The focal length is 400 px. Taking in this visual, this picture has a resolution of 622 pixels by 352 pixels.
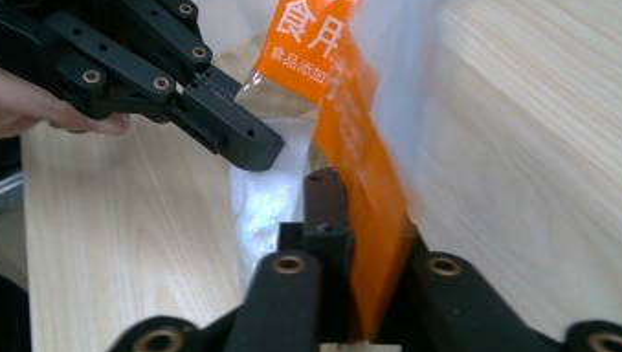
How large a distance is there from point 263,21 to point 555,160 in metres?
0.212

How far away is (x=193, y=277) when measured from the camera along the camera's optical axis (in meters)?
0.205

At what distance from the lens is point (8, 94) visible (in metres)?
0.171

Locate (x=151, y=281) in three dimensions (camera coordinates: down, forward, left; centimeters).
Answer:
(5.6, 20.9, 8.4)

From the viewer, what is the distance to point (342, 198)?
0.091 m

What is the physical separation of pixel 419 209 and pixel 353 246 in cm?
13.4

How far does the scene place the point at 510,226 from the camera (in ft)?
0.625

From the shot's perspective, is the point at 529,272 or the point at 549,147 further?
the point at 549,147

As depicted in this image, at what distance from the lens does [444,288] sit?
0.207ft

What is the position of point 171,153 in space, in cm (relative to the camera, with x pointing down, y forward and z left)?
(-1.5, 25.7, 9.1)

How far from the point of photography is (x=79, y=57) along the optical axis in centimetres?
14.4

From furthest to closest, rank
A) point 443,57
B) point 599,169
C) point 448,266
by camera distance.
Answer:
point 443,57 > point 599,169 > point 448,266

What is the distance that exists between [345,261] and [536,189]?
16.0cm

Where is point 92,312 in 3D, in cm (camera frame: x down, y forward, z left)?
(7.1, 20.5, 11.3)

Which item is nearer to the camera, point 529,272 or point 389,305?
point 389,305

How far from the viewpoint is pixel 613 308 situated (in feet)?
0.539

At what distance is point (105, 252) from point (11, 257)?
0.603 ft

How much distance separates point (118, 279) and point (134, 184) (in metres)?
0.062

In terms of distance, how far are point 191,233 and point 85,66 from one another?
0.107 metres

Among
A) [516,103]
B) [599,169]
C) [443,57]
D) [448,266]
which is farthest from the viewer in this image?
[443,57]

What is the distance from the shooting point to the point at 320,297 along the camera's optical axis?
0.062 metres

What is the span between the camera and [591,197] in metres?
0.191
